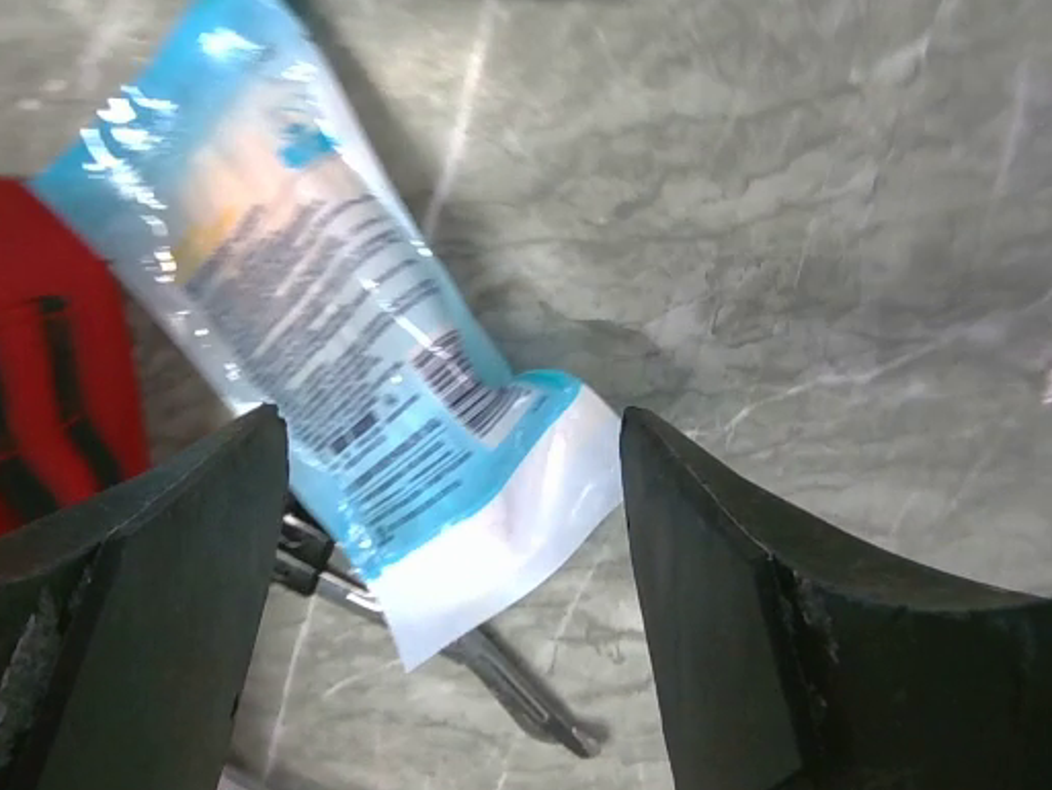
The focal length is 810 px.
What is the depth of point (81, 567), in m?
0.076
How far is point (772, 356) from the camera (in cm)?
20.2
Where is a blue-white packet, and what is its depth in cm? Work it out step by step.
Position in the image: (226, 183)
Edges: (141, 78), (542, 580)
Apparent span = √((542 − 141)² + (580 − 78)²) = 642 px
True span ≈ 17.2 cm
Distance from the camera = focal length × true span ÷ apparent span = 810 × 17.2 ÷ 642 = 21.7 cm
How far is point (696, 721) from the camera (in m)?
0.096
